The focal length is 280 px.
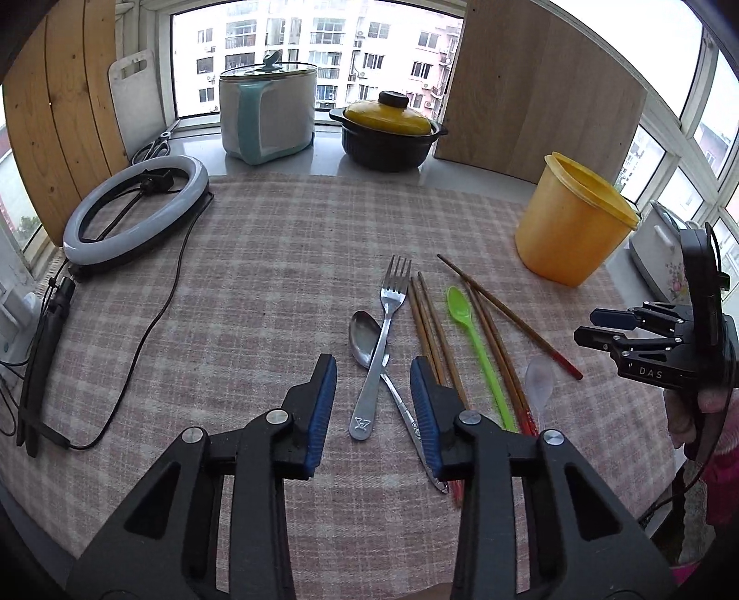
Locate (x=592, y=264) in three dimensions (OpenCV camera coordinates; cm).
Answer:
(29.6, -3.6, 29.5)

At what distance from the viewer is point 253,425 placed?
0.235ft

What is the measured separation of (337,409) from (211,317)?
14.0 cm

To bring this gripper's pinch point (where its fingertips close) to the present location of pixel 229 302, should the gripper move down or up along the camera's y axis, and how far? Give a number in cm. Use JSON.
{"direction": "up", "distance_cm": 2.4}

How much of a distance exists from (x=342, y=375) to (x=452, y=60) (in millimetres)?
555

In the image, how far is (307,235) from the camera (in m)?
0.314

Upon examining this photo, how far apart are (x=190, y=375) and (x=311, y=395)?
170mm

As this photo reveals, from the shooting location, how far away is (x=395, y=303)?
27.1 centimetres

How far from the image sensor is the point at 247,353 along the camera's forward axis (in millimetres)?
218

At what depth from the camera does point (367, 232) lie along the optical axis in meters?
0.332

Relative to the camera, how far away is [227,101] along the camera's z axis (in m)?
0.320

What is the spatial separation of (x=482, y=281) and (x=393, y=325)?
129mm

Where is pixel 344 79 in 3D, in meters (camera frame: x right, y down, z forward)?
(-0.100, -0.810, 0.867)

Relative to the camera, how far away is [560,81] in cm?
36.8

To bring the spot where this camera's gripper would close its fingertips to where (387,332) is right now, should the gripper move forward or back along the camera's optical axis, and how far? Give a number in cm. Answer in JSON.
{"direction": "forward", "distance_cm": 11.4}

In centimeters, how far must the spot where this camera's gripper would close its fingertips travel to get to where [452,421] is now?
5.9

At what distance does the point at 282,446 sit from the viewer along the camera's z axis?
0.230ft

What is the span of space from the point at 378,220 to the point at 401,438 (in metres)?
0.253

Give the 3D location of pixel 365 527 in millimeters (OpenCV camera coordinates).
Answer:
(-4, 166, 148)

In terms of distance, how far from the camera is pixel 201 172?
32.3 centimetres

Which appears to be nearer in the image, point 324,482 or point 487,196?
point 324,482

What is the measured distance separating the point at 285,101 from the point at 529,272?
42.6cm

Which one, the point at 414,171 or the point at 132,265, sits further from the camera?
the point at 414,171

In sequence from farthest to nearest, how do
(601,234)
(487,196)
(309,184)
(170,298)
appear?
(487,196)
(309,184)
(601,234)
(170,298)

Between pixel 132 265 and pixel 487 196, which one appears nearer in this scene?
pixel 132 265

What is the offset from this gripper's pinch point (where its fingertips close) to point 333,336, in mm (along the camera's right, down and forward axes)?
(-32, 4, 112)

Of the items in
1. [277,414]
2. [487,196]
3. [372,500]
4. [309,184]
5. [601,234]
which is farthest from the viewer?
[487,196]
